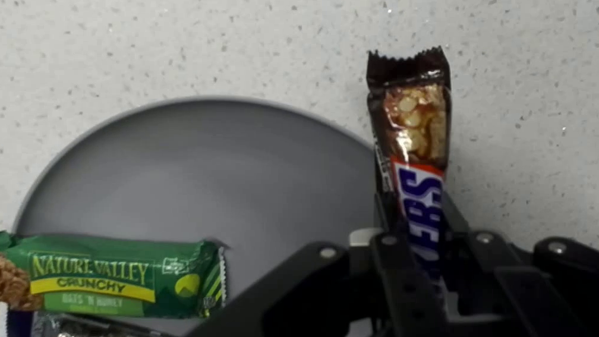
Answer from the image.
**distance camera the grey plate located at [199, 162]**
24.3 cm

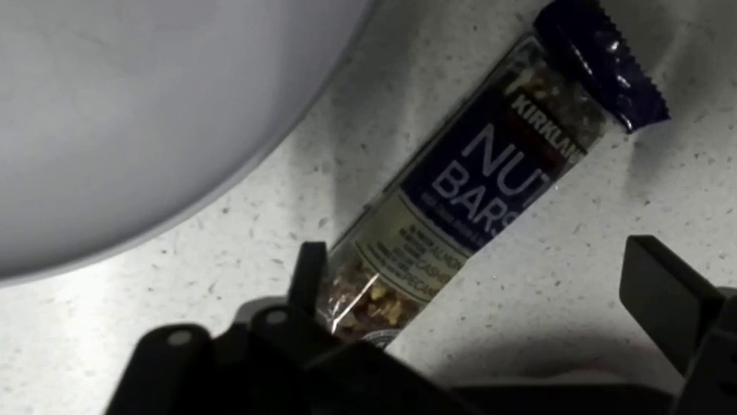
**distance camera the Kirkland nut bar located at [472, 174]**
15.7 cm

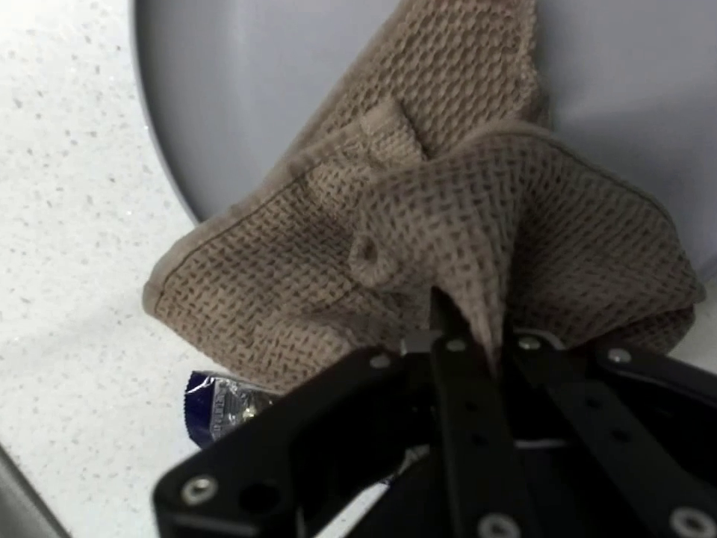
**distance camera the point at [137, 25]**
19.7 cm

